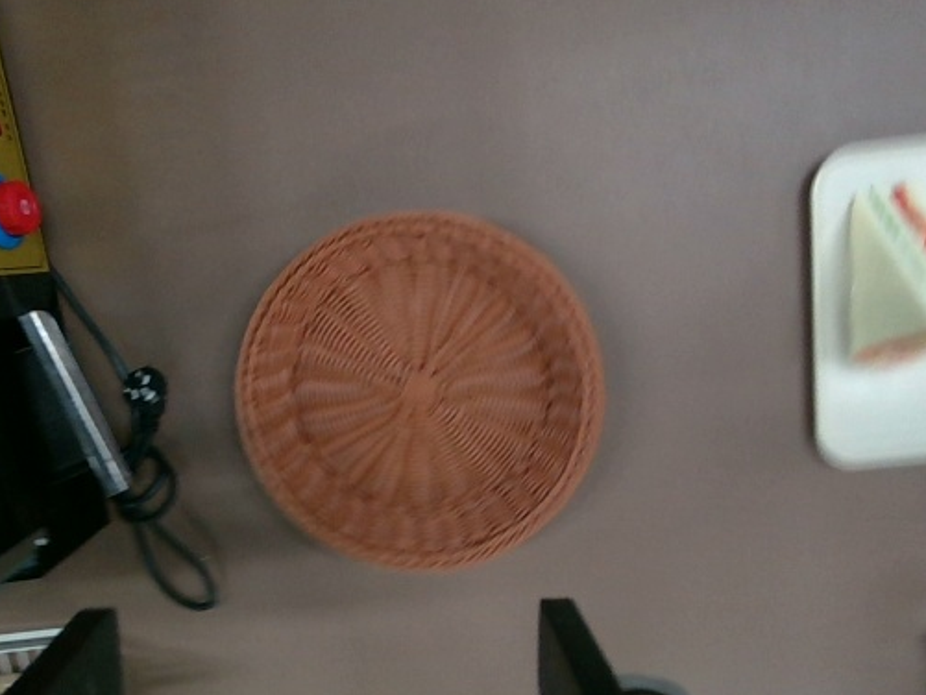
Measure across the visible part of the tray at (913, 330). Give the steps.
Physical span ≈ 27.5 cm
Endpoints: (913, 135), (913, 463)
Span in the image = 463 - 135 = 328 px
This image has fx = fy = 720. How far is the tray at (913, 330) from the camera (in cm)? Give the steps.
Depth = focal length × physical span / span in the image = 720 × 27.5 / 328 = 60.4 cm
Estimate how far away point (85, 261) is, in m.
0.620
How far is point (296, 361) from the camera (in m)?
0.609
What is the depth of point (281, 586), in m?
0.667
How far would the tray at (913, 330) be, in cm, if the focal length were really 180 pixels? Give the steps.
Depth = focal length × physical span / span in the image = 180 × 27.5 / 328 = 15.1 cm
